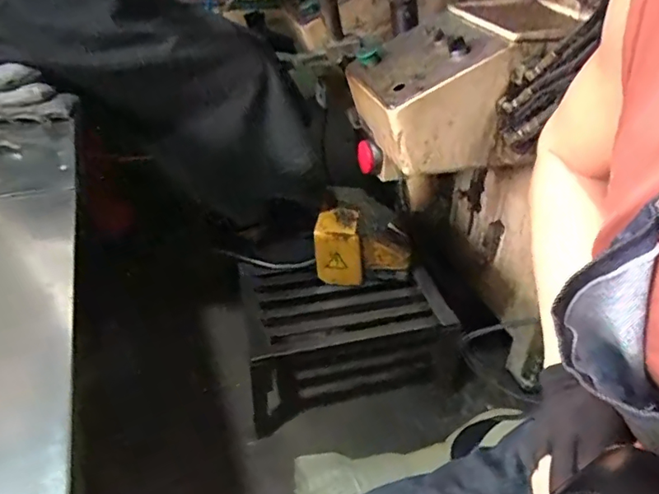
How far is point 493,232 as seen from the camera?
1274 mm

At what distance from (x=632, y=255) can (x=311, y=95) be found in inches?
46.04

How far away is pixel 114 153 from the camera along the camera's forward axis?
1.055 m

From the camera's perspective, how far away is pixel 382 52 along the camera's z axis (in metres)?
0.959

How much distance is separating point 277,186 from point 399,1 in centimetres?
59.5

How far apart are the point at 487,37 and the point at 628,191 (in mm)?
648

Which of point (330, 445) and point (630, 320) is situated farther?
point (330, 445)

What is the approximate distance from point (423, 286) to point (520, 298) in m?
0.257

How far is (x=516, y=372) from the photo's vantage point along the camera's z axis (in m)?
1.321

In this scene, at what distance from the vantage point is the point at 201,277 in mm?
1284

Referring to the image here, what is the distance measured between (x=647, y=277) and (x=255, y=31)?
163.7 cm

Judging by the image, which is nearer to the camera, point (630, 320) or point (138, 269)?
point (630, 320)

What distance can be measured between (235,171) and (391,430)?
0.782m

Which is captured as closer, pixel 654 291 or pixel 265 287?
pixel 654 291

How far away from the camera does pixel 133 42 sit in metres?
1.034

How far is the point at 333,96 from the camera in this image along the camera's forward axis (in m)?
1.436

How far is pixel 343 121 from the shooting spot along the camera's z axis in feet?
5.036

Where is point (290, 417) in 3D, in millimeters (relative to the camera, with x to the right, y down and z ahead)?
(-92, 405, 1280)

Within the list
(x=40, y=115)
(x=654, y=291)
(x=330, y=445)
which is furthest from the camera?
(x=330, y=445)

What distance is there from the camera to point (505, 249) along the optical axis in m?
1.279

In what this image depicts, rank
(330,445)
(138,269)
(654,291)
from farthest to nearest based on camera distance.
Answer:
(330,445)
(138,269)
(654,291)

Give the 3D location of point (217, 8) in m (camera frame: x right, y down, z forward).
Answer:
(-0.344, -0.738, 1.679)

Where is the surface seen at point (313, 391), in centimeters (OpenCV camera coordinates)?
(-3.8, 35.5, 131.8)
